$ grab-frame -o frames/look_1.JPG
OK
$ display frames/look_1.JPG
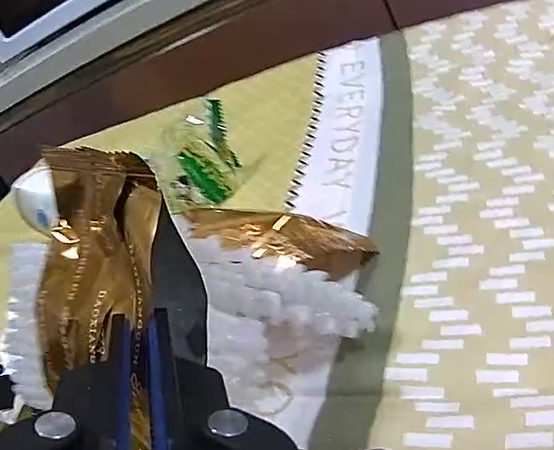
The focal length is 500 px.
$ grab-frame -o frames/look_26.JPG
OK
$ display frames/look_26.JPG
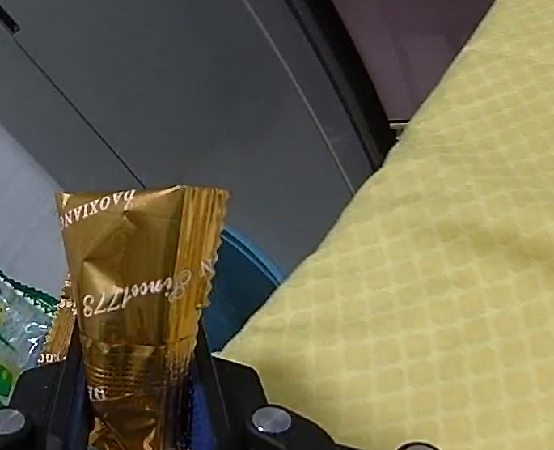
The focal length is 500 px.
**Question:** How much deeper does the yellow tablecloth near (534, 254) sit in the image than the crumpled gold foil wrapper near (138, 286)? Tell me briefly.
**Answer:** Roughly 9 cm farther from the camera.

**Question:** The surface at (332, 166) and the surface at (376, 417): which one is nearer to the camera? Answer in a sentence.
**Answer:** The nearer one is the surface at (376, 417).

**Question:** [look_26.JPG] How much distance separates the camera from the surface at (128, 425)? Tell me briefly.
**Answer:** Around 10 cm.

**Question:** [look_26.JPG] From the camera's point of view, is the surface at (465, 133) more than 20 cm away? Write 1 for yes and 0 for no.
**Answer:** 1

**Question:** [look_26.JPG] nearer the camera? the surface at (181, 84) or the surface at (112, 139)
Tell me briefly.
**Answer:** the surface at (181, 84)

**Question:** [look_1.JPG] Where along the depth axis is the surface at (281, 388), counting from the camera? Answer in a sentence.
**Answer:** It's about 19 cm away.

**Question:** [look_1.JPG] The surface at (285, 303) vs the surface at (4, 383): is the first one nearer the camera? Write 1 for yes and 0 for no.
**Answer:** 1

